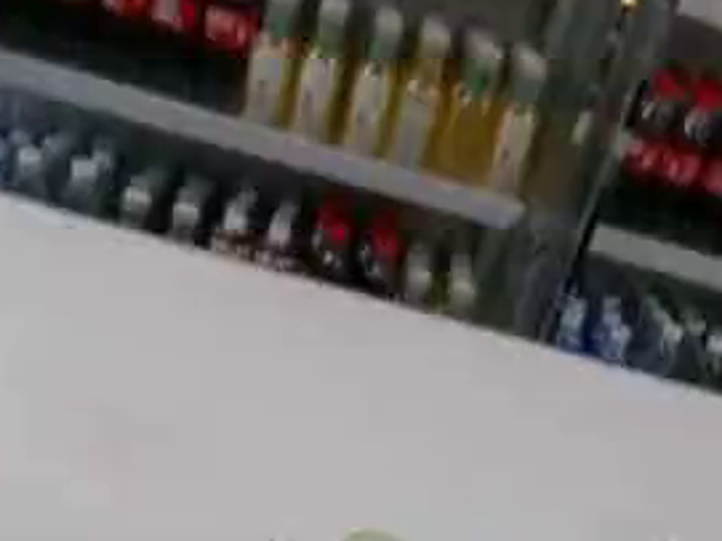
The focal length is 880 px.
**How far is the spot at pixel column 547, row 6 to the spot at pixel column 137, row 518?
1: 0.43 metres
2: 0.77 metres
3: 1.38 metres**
3

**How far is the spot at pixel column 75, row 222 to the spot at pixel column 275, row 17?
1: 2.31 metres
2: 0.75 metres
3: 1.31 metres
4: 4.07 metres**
2

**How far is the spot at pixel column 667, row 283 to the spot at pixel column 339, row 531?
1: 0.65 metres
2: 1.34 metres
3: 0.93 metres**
2

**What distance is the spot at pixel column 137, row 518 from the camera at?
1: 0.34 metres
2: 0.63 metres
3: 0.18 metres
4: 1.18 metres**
1

